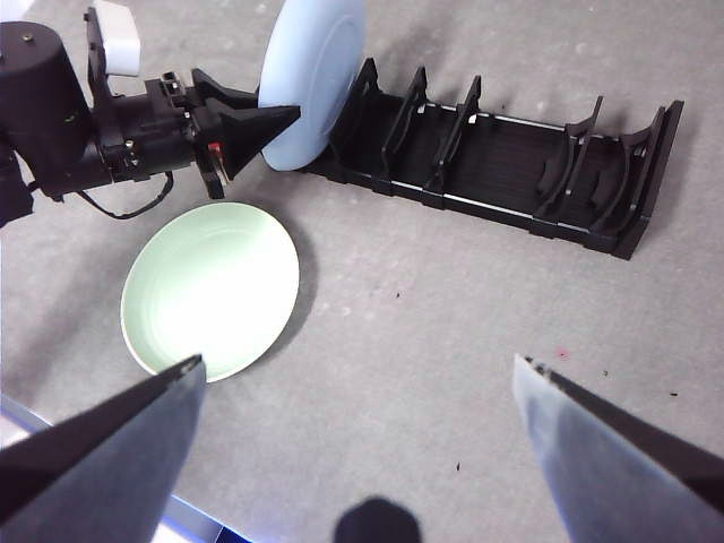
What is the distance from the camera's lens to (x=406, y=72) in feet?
1.976

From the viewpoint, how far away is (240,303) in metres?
0.540

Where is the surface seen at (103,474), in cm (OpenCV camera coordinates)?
(-4.5, 3.4, 8.6)

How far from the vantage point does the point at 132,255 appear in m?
0.598

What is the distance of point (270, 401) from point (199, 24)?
538 mm

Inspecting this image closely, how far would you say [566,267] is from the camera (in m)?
0.475

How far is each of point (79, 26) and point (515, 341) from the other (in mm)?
781

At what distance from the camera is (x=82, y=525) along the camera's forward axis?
8.1cm

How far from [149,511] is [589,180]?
48.3cm

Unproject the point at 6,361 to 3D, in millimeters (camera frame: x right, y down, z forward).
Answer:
(-415, 104, 581)

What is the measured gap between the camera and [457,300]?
0.488 metres

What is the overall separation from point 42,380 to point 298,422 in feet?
0.994

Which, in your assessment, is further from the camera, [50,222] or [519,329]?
[50,222]

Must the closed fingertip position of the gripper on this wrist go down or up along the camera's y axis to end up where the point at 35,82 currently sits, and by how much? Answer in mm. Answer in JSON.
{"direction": "up", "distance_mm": 147}

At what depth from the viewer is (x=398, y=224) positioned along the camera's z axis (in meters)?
0.532

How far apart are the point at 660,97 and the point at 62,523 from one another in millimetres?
592

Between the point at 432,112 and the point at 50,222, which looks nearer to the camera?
the point at 432,112

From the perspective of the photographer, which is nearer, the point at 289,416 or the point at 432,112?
the point at 289,416

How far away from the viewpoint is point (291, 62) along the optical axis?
0.411 meters

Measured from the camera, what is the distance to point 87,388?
54.5 cm

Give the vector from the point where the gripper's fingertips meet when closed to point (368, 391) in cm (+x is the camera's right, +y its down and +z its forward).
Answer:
(-0.3, 8.8, 34.2)

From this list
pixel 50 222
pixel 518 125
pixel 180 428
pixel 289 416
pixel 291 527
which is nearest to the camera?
pixel 180 428

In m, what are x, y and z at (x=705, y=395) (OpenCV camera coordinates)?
(0.269, 0.101, 0.412)

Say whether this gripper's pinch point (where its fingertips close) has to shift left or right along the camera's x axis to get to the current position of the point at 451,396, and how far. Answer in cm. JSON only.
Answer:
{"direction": "right", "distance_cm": 7.3}

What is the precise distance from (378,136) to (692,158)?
309mm

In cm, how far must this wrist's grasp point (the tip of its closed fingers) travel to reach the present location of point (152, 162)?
34.1

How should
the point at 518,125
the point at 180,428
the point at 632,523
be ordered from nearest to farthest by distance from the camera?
the point at 632,523 → the point at 180,428 → the point at 518,125
